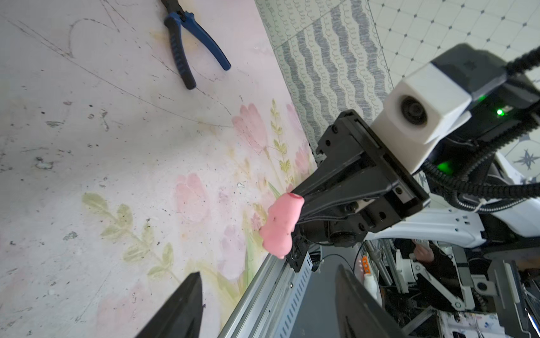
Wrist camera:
Give me the range from the camera to the pig at 281,228.

Along the camera's viewing axis, the pig at 281,228 is 6.0 in out.

What distance separates the surface at 103,327 from the camera?

In camera coordinates, the surface at 103,327 has a depth of 7.9 in.

Looking at this photo, would you say the surface at 361,43 is nearer to the camera than the surface at 81,259?

No.

